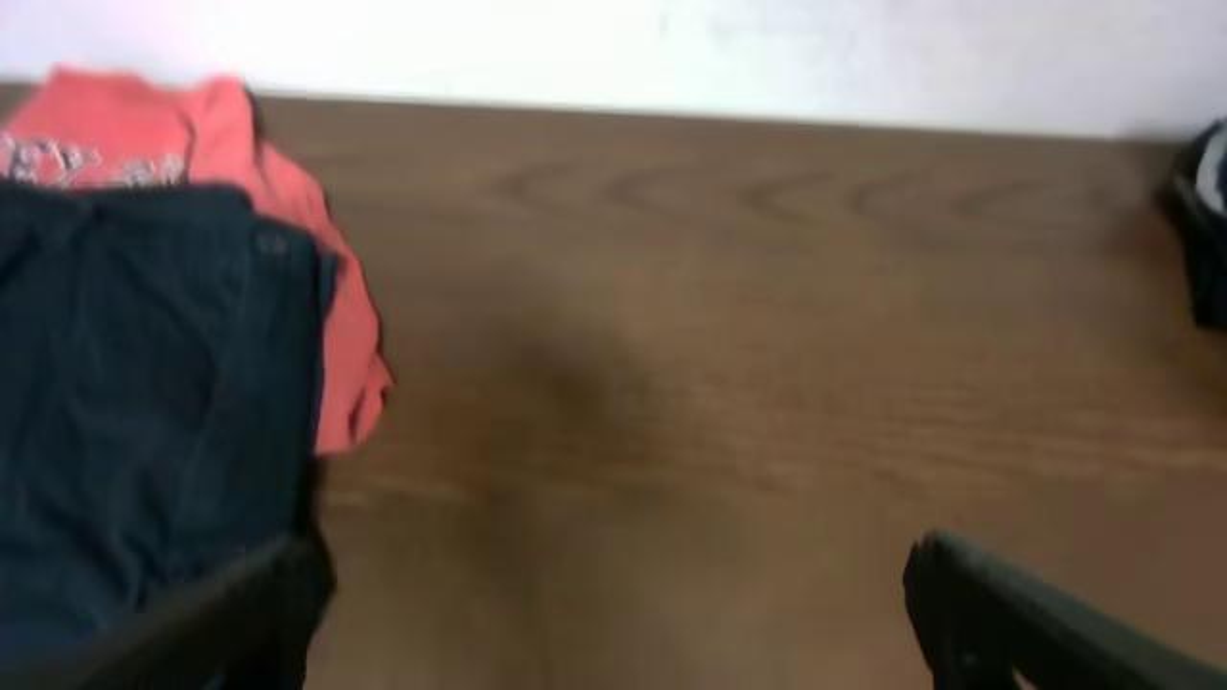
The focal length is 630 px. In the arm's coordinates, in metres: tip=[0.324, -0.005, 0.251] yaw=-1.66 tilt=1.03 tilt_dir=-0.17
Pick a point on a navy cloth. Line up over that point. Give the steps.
Navy cloth: at (167, 288)
Where the gripper would land: (548, 685)
Offset right in the picture ≈ -0.223 m
Offset up in the picture ≈ 0.184 m
Picture right, in the arm's axes = (cos(yaw), sin(yaw)) = (cos(-1.66), sin(-1.66)) = (-0.089, -0.996)
Picture up, in the arm's axes = (-sin(yaw), cos(yaw)) = (0.996, -0.089)
Move = offset right × picture right + offset up × picture up = -0.223 × (-0.089, -0.996) + 0.184 × (0.996, -0.089) = (0.203, 0.206) m
Goal = tip + move = (0.324, -0.005) + (0.203, 0.206) = (0.527, 0.201) m
Length of the move = √(0.203² + 0.206²) = 0.289 m
Lined up before the move (within 0.02 m)? 0.289 ≥ 0.02, so no
